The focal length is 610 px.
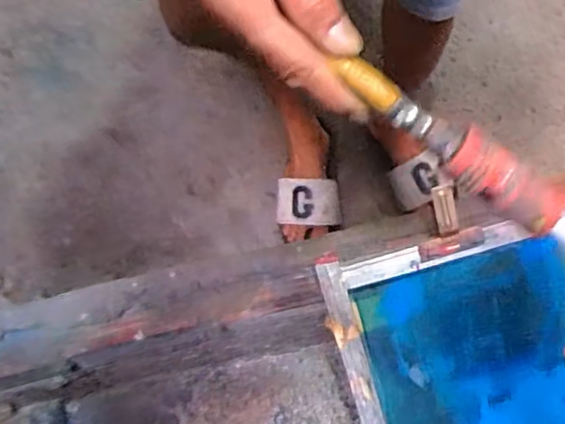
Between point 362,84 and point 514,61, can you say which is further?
point 514,61

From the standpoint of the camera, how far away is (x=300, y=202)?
3.293 feet

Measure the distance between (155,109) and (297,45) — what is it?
3.142 ft

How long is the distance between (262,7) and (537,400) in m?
0.717

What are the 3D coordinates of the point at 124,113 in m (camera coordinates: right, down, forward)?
(-0.279, -0.182, 1.213)

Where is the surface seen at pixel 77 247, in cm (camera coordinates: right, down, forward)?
(-33.2, 6.1, 110.7)

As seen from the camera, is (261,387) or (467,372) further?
(261,387)

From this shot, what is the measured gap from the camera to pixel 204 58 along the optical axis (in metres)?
1.184

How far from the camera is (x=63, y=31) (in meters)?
1.280

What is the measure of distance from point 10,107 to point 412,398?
2.932ft

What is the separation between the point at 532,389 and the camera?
30.88 inches

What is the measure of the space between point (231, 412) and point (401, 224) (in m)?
0.414

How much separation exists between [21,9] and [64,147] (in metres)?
0.308

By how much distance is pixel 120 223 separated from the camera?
3.643 feet

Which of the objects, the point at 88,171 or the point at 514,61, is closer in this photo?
the point at 514,61

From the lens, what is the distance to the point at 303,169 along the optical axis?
100.9 centimetres

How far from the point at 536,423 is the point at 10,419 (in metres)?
0.752

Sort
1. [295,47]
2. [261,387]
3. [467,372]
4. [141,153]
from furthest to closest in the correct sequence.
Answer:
[141,153] > [261,387] > [467,372] > [295,47]

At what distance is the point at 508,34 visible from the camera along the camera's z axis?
1086 mm

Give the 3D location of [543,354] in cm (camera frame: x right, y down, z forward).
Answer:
(35.6, 19.3, 77.2)

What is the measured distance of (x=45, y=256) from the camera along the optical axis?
110.9 cm

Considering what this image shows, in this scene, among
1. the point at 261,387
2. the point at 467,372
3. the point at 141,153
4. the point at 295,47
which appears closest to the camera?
the point at 295,47

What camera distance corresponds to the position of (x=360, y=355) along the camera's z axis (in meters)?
0.760
